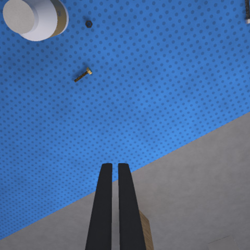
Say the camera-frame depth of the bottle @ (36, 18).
200 mm
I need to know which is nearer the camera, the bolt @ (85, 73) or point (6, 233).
the bolt @ (85, 73)
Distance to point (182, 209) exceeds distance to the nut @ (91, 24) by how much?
1458 mm
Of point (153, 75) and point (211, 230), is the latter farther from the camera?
yes
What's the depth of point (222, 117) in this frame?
393 mm
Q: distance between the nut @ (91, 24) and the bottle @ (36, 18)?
117 mm
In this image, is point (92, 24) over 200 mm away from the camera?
yes
